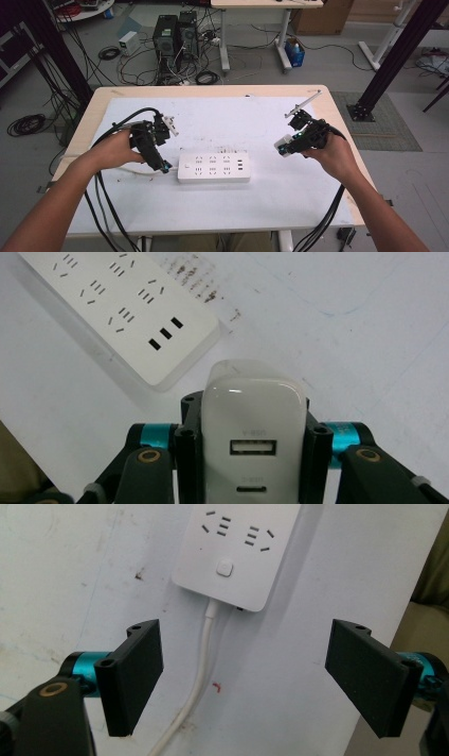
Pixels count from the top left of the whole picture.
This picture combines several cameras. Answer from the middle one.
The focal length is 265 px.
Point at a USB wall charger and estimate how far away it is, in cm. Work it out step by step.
Location: (254, 452)
Edges: (203, 447), (301, 447)
Size in the image = 301 - 203 = 98 px
Real size: about 3.0 cm
Depth = focal length * real size / size in the image = 265 * 3.0 / 98 = 8.1 cm
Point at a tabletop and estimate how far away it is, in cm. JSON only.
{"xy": [383, 343], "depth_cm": 25.0}
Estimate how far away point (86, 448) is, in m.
0.25
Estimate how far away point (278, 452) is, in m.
0.08
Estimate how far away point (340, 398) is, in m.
0.24
